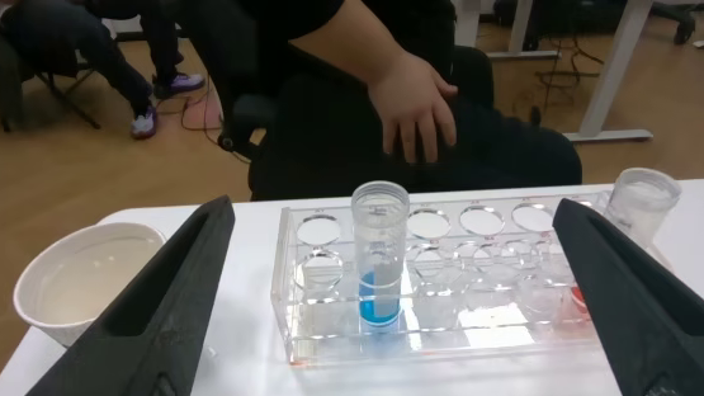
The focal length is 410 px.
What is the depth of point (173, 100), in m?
2.143
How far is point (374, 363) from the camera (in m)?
0.274
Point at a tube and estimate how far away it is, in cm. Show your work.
Location: (379, 260)
Edges: (355, 253), (404, 253)
Apparent size = 404 - 355 = 49 px
Real size ≈ 2.7 cm
Distance = focal length * real size / apparent size = 410 * 2.7 / 49 = 22.6 cm
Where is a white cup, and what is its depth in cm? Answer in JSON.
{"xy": [84, 286], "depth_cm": 23.8}
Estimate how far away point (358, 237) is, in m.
0.223
